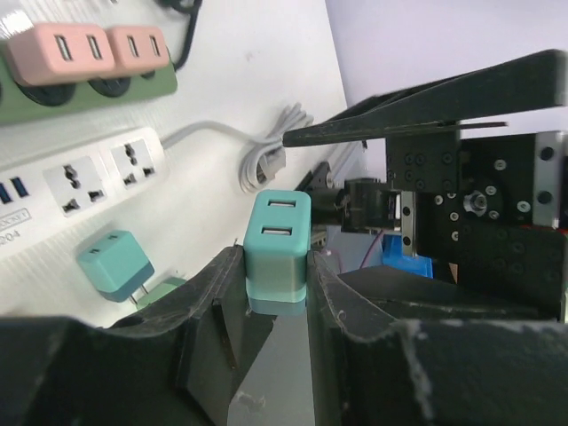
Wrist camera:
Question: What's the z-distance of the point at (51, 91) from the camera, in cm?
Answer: 22.3 centimeters.

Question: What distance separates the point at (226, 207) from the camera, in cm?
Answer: 41.6 centimeters.

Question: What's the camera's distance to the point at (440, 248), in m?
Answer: 0.211 meters.

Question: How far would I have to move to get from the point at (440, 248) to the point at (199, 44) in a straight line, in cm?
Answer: 31.9 centimeters.

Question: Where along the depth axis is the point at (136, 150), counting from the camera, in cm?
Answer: 27.7 centimeters.

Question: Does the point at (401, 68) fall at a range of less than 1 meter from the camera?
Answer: Yes.

